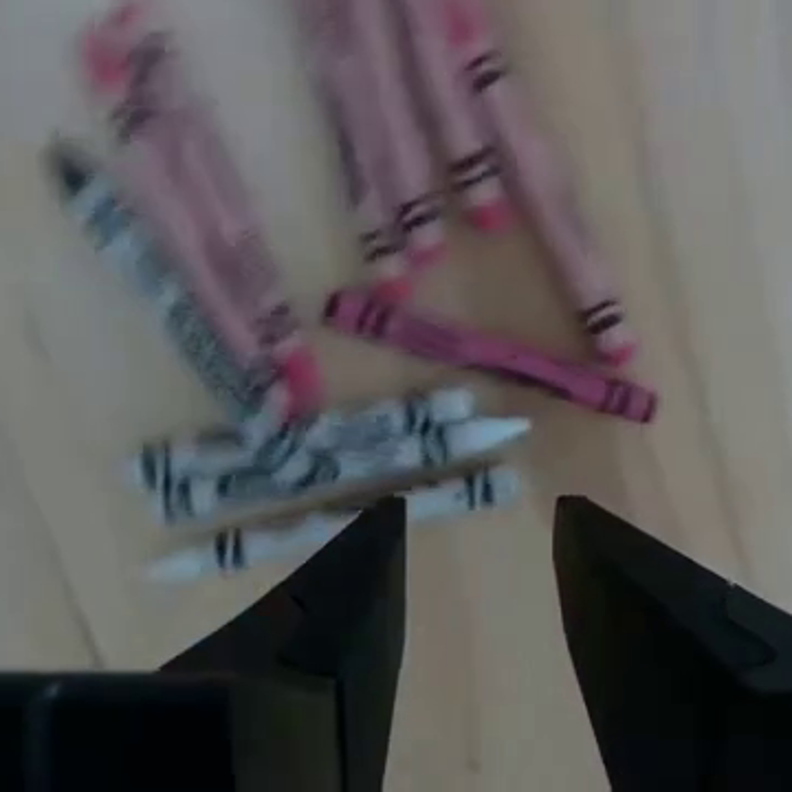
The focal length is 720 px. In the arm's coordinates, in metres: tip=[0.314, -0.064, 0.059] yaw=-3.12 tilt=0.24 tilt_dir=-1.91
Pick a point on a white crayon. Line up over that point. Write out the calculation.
White crayon: pixel (199, 496)
Where the gripper would land: (440, 441)
Error right in the image: about -0.057 m
Error up in the image: about -0.012 m
Image right, in the arm's axes = (cos(yaw), sin(yaw)) = (cos(-3.12), sin(-3.12)) = (-1.000, -0.022)
Image up, in the arm's axes = (-sin(yaw), cos(yaw)) = (0.022, -1.000)
Move = error right * image right + error up * image up = -0.057 * (-1.000, -0.022) + (-0.012) * (0.022, -1.000) = (0.057, 0.013) m
Goal = tip + move = (0.314, -0.064) + (0.057, 0.013) = (0.371, -0.051) m
Length of the move = sqrt(0.057^2 + 0.013^2) = 0.058 m
Already lined up (within 0.02 m)? 0.058 >= 0.02, so no
